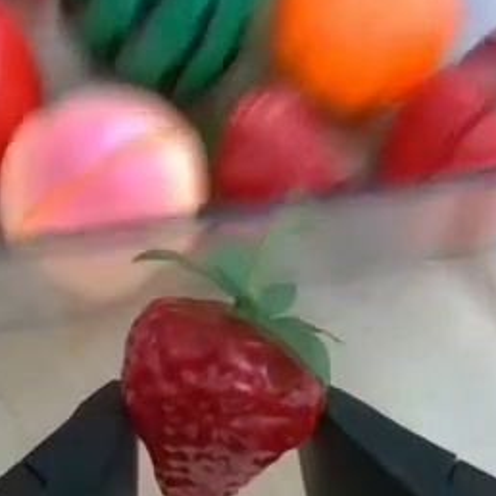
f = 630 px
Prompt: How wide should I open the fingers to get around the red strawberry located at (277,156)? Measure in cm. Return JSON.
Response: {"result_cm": 3.0}

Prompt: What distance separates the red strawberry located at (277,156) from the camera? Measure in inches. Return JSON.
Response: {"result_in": 6.6}

